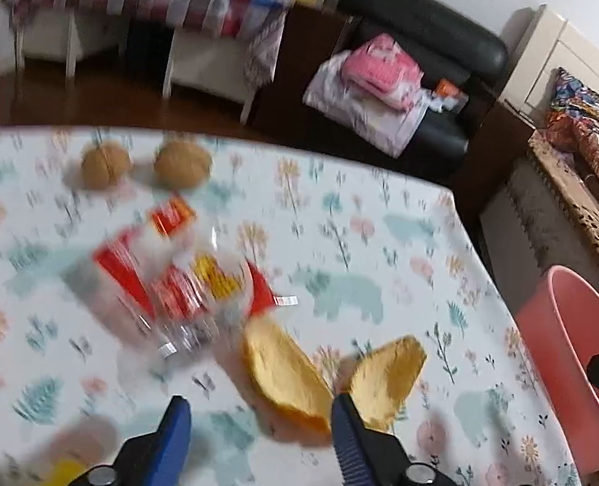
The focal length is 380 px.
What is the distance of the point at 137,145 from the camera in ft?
0.86

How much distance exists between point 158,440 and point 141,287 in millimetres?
90

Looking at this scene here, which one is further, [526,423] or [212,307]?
[526,423]

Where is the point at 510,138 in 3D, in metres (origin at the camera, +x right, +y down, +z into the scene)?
(0.732, -0.391, 1.138)

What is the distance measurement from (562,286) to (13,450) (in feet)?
1.60

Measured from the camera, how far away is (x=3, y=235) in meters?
0.17

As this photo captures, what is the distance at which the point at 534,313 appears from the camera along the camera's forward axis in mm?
295

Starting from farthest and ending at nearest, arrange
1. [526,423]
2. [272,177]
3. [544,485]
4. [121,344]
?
[272,177] > [526,423] > [544,485] > [121,344]

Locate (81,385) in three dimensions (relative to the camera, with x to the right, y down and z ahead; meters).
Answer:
(-0.095, 0.060, 0.137)

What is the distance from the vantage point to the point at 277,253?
0.24 metres

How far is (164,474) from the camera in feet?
0.25

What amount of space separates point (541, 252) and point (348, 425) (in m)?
1.06

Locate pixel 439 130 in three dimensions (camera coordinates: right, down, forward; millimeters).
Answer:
(477, -397, 1201)

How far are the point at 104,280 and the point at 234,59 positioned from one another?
1.32 meters

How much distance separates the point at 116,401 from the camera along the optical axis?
0.14 meters

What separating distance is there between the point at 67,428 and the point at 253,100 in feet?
4.59

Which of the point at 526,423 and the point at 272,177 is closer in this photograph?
the point at 526,423

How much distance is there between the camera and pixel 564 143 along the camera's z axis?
1.30 metres

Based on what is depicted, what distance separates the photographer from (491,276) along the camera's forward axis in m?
1.17

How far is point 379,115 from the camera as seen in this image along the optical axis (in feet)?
3.87

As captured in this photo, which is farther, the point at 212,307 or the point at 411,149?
the point at 411,149

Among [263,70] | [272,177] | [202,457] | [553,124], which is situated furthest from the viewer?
[553,124]

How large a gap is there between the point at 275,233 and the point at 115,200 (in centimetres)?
10.8
